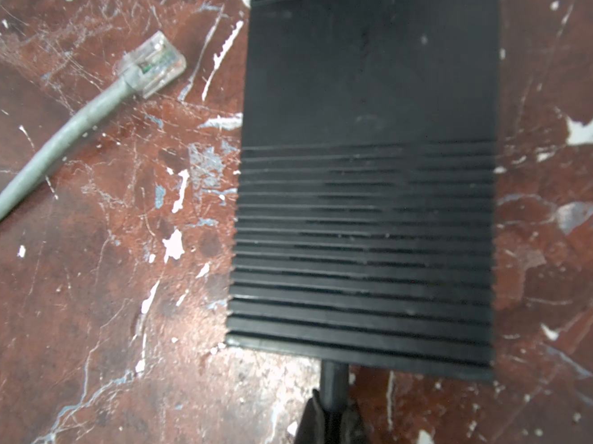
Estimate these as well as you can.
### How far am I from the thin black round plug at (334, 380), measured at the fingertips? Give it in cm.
1.6 centimetres

